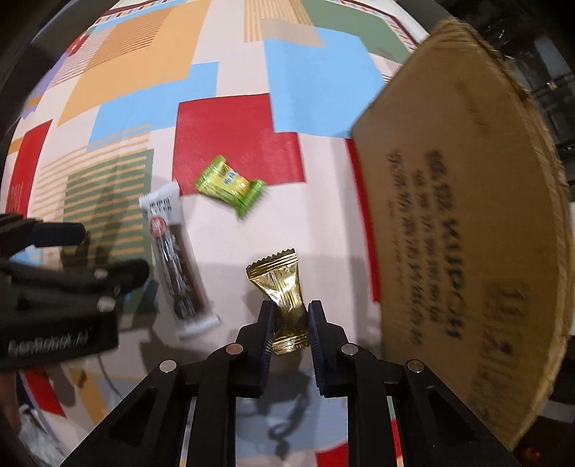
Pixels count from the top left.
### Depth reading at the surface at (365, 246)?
About 175 millimetres

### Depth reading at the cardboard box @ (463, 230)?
About 87 millimetres

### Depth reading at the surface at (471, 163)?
About 75 millimetres

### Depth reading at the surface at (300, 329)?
About 111 millimetres

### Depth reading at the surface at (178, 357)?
About 134 millimetres

